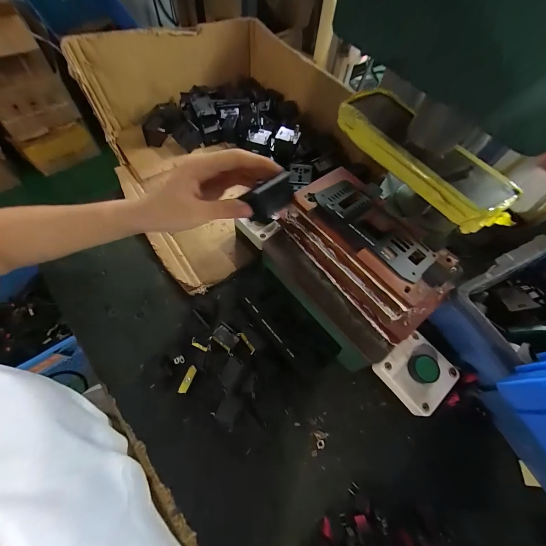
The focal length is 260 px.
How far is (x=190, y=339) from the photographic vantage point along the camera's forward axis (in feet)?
1.05

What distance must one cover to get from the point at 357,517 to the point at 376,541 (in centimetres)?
2.1

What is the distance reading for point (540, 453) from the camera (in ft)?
0.90

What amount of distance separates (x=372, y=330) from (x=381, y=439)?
13.0 centimetres

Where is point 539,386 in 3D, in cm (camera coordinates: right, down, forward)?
(20.4, 8.7, 20.0)

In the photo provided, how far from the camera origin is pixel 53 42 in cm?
91.2

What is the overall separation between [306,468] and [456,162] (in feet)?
1.07

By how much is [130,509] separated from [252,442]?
0.12m

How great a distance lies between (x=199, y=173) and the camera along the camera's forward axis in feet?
0.75

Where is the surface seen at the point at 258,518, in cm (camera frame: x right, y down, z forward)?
(-1.5, 24.4, 25.9)

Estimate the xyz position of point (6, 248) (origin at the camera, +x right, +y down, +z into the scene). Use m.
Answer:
(-0.275, -0.025, 0.269)

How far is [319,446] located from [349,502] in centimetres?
5.4

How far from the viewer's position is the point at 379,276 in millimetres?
267

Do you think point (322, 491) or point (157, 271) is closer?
point (322, 491)

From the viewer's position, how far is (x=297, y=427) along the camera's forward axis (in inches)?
11.84

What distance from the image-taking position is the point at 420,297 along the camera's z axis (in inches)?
10.13

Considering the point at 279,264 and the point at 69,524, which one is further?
the point at 279,264

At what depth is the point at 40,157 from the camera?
3.942ft

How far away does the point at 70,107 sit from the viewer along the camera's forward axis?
110.1 centimetres

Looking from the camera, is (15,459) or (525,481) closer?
(15,459)

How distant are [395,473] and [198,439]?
219 millimetres

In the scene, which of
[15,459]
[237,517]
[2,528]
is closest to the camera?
[2,528]

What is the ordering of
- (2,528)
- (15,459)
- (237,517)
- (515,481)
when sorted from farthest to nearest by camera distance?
(515,481) → (237,517) → (15,459) → (2,528)
